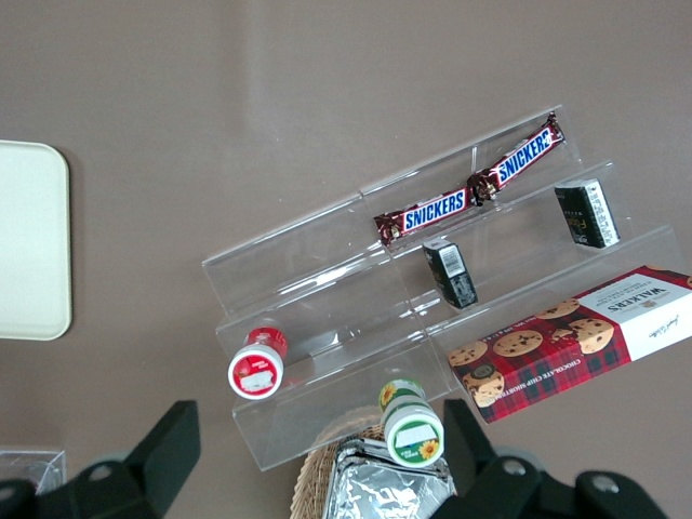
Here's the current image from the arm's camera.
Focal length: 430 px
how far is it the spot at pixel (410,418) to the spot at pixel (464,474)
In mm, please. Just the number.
235
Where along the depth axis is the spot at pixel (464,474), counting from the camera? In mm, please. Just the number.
115
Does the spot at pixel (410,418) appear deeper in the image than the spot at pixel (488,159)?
No
